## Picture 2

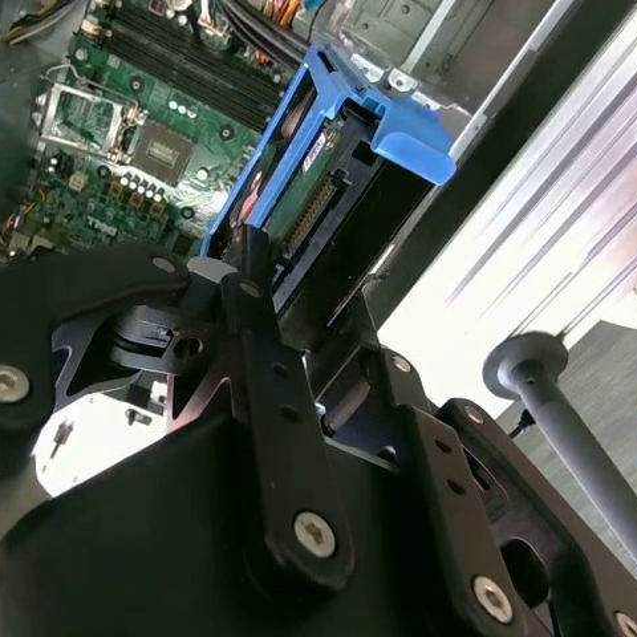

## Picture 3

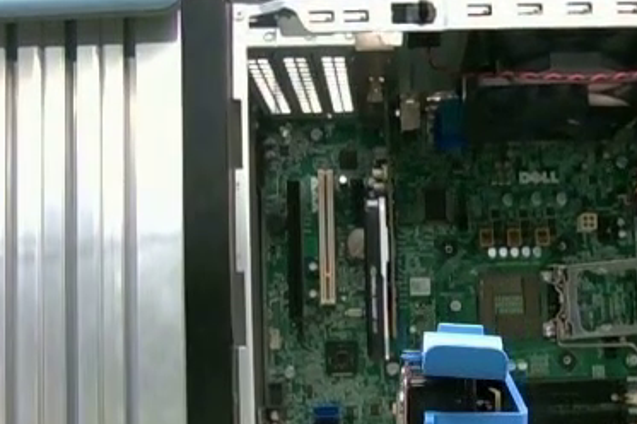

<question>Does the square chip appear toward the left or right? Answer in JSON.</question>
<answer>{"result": "right"}</answer>
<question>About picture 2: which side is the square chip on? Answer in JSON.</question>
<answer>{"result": "left"}</answer>
